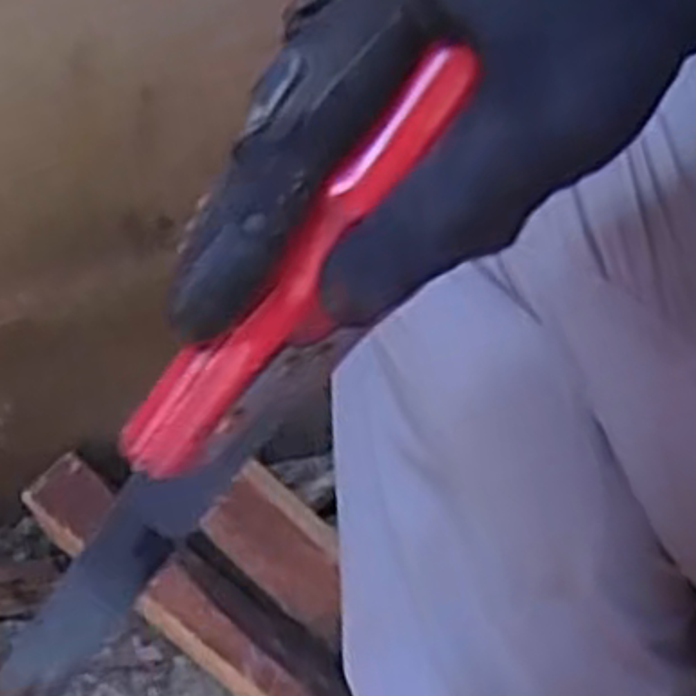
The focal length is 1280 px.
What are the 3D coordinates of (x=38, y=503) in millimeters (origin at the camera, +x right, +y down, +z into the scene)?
(-184, 93, 751)

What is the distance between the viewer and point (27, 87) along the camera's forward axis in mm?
599

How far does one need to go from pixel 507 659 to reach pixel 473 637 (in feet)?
0.063

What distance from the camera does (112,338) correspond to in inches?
28.83

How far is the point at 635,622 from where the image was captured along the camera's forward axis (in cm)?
54.4

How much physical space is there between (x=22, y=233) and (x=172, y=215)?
0.079 m

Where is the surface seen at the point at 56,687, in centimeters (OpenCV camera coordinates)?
(-17.3, 20.2, 74.7)

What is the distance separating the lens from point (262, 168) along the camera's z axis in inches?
12.50

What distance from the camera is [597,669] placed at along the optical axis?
21.33 inches

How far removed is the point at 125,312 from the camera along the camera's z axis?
71.9cm

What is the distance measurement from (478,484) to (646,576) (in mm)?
82

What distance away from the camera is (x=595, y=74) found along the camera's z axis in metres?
0.322

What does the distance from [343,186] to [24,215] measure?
1.189 feet

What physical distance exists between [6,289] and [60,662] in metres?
0.233

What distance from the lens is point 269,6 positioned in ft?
1.977

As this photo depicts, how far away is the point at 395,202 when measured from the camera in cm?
32.3

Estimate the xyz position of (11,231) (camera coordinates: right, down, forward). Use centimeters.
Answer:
(-17.4, -6.0, 65.7)

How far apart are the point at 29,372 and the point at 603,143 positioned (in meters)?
0.472
